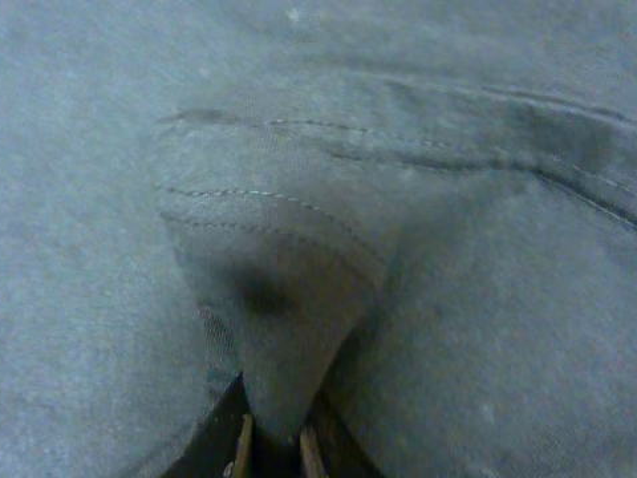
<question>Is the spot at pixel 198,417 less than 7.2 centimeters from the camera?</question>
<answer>no</answer>
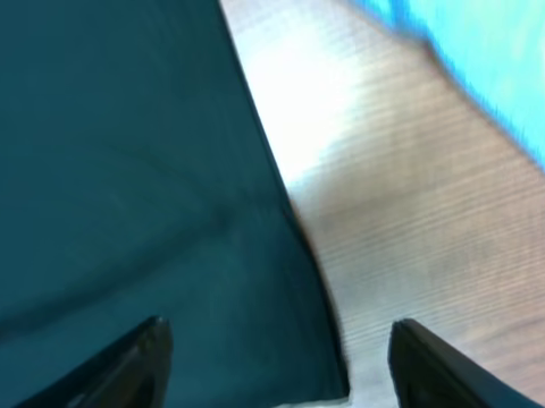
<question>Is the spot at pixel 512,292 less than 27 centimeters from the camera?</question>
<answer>yes</answer>
